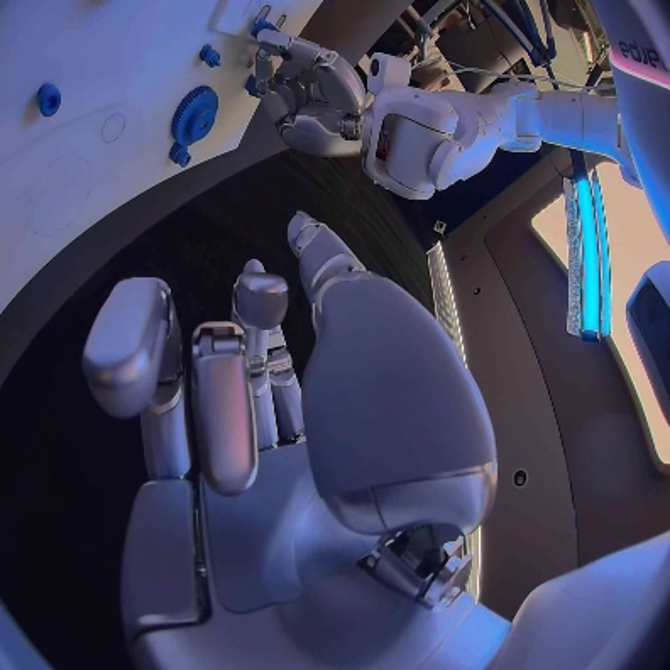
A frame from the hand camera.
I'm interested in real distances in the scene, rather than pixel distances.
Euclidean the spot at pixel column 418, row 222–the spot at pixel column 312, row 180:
6.9 ft
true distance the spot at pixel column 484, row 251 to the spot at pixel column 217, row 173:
8.8 ft
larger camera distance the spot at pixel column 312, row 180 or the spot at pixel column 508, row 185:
the spot at pixel column 508, row 185
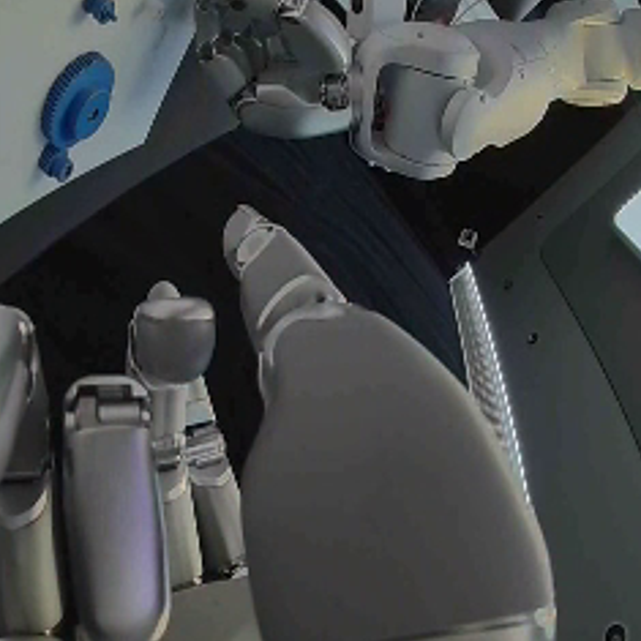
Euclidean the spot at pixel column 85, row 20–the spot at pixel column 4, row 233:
0.5 ft
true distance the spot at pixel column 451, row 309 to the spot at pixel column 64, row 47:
10.3 ft
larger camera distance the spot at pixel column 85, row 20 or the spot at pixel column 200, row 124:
the spot at pixel column 200, row 124
